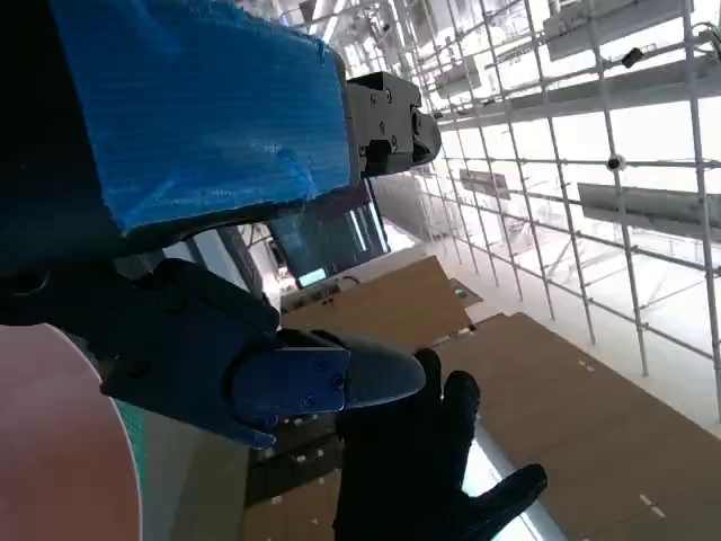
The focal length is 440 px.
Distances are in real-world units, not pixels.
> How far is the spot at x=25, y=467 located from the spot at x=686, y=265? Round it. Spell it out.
eleven feet
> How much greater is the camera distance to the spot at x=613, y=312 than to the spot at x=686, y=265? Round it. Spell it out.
two feet
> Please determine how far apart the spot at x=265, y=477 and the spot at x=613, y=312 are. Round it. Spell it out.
nine feet
